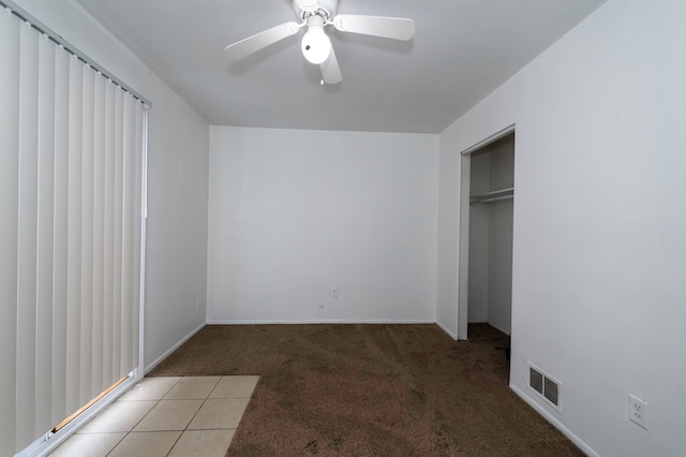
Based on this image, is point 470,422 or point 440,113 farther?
point 440,113

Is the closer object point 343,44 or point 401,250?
point 343,44

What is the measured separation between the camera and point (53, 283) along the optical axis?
1318 mm

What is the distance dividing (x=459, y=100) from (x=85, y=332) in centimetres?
349

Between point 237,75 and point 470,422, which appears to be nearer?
point 470,422

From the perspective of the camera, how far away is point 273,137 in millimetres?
3217

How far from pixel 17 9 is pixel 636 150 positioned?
10.0 ft

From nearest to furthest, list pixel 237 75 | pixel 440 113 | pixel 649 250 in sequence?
pixel 649 250 → pixel 237 75 → pixel 440 113

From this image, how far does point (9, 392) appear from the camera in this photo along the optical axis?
3.75 ft

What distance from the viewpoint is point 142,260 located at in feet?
6.66

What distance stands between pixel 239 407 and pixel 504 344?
276cm

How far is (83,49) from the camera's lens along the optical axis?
1.48 metres

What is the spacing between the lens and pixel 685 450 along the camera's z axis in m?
1.03

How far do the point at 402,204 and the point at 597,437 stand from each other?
8.37 feet

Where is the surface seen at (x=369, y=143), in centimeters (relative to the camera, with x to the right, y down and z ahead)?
(36, -116, 330)

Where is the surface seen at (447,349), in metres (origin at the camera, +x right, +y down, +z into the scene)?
(1.13, 1.30, 2.62)

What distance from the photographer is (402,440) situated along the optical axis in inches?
58.2

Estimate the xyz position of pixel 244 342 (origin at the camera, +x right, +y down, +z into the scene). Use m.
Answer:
(-1.09, 1.27, 2.71)

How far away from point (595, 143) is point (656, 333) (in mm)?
1006

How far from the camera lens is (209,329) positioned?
3023mm

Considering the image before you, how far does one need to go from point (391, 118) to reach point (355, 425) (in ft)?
9.57

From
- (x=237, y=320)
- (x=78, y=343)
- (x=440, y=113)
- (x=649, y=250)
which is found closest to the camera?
(x=649, y=250)

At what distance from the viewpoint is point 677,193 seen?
1055 mm
